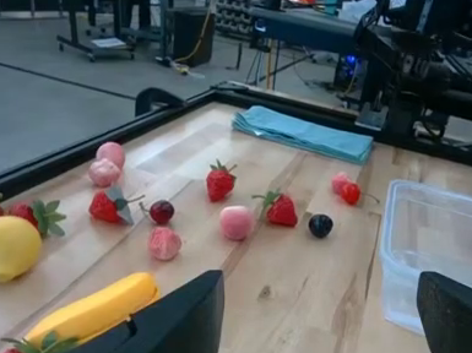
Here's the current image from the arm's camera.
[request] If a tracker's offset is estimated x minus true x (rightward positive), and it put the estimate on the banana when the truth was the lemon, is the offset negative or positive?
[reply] positive
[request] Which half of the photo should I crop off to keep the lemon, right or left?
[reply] right
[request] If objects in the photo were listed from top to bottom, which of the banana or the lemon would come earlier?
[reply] the lemon
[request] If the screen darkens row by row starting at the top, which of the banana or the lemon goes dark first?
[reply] the lemon
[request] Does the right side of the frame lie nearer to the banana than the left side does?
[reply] no
